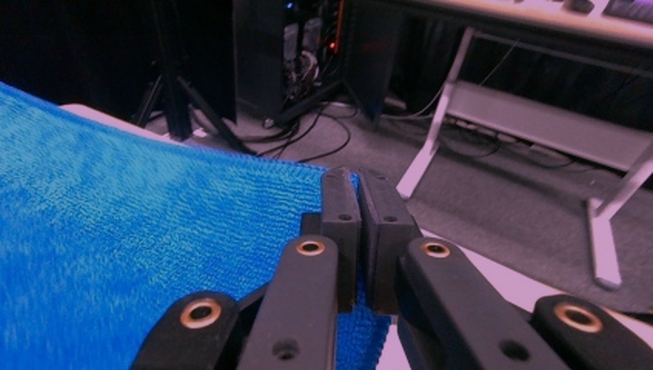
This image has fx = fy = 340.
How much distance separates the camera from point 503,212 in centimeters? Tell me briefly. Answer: Depth: 135 cm.
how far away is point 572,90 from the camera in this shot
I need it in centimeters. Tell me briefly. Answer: Looks like 149 cm.
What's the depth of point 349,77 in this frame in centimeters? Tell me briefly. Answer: Roughly 186 cm.
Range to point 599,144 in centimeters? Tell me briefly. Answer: Somewhere near 123 cm.
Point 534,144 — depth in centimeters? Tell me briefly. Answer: Its depth is about 175 cm.
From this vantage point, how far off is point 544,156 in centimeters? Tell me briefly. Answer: I'd estimate 170 cm.
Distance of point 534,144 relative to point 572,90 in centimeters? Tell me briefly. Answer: 33 cm
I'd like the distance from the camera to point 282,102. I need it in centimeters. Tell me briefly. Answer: Roughly 156 cm from the viewpoint.
